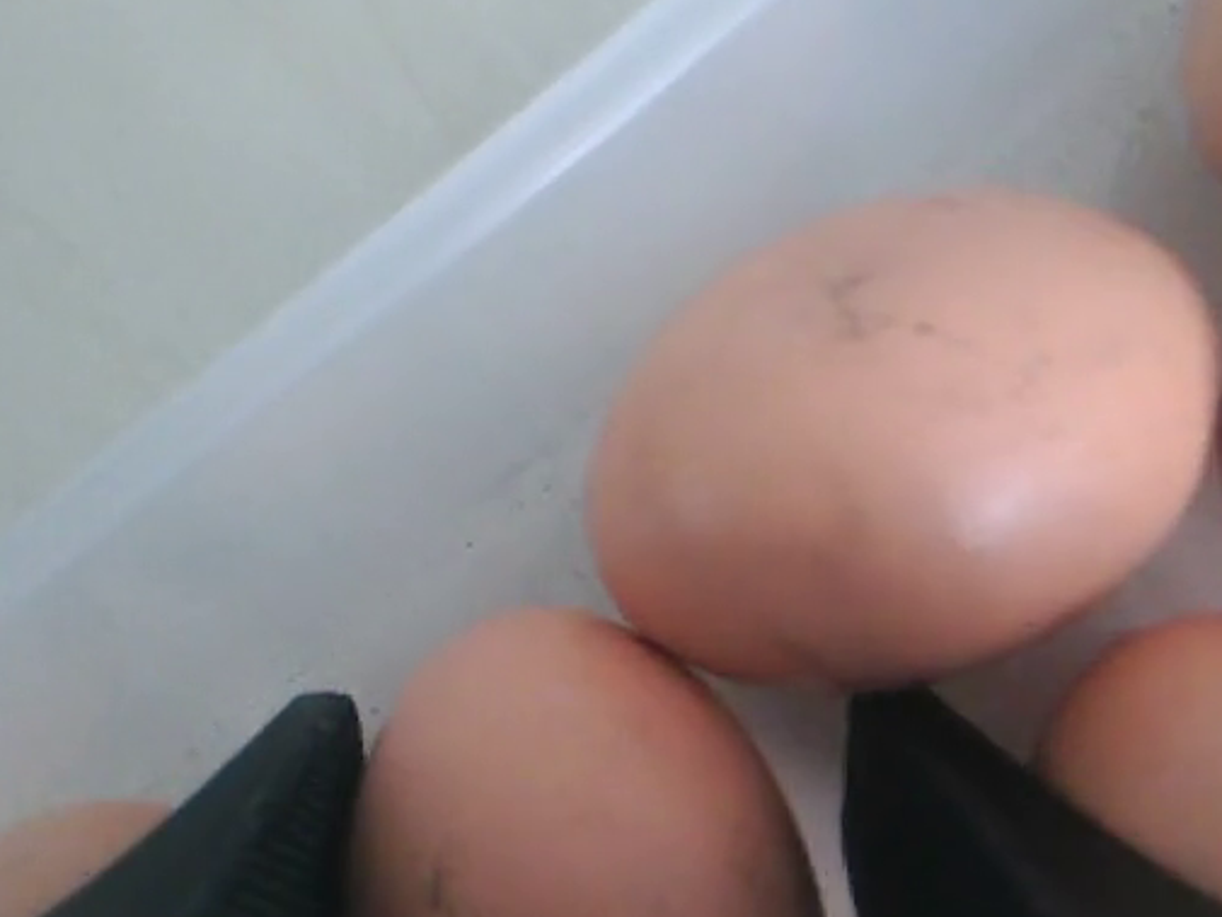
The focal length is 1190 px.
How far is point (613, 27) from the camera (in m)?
0.155
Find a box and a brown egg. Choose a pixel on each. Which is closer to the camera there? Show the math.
Box: at (364, 482), depth ≈ 15.2 cm
Brown egg: at (584, 889), depth ≈ 8.8 cm
Depths: 8.8 < 15.2
Answer: brown egg
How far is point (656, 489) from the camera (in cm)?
10.0
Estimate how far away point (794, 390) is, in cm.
9.5
